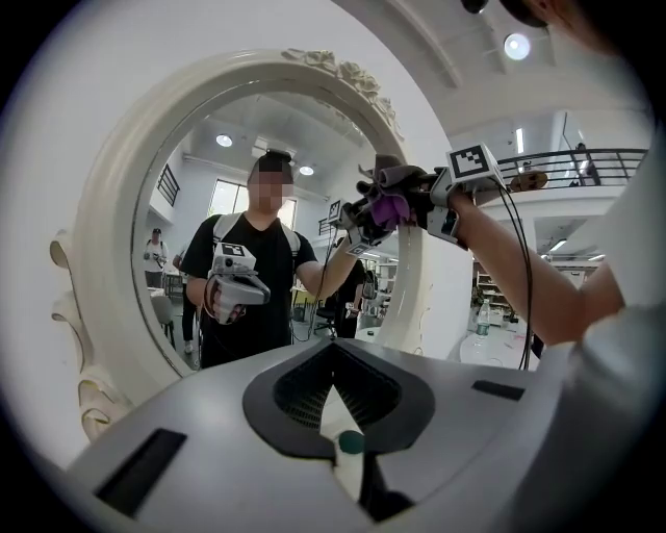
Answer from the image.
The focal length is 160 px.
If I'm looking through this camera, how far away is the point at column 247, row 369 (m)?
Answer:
Roughly 0.06 metres.
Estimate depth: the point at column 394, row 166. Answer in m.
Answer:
Its depth is about 0.27 metres.
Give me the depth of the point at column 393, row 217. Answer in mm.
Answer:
The camera is 317 millimetres from the point at column 393, row 217.
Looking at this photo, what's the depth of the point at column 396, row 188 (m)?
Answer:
It's 0.26 metres away.
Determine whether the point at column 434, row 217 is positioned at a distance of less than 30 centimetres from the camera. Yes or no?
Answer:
Yes.
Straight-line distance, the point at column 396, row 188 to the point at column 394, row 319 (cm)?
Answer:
~27 centimetres
